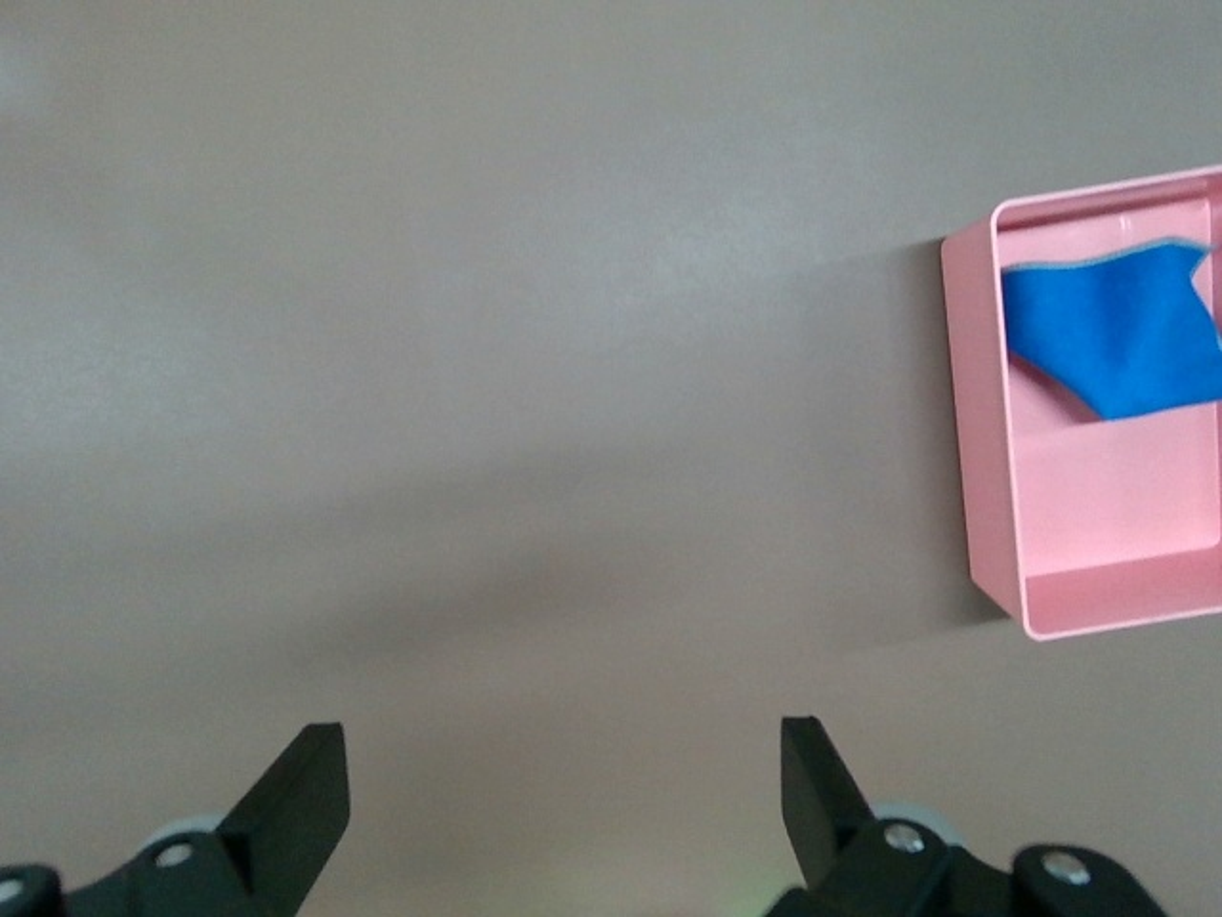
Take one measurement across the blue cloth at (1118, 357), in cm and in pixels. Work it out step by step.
Actual span ~ 13.0 cm
Edge pixels: (1101, 259), (1128, 415)
Span in the image = sqrt((1128 - 1101)**2 + (415 - 259)**2) = 158 px
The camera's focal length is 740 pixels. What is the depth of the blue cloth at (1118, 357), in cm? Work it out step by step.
Depth = focal length * actual span / span in the image = 740 * 13.0 / 158 = 60.9 cm
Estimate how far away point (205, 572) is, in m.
0.65
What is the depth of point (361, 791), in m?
0.68
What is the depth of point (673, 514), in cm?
64.0
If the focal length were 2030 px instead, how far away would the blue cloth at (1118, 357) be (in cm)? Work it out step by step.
Depth = focal length * actual span / span in the image = 2030 * 13.0 / 158 = 167.0 cm
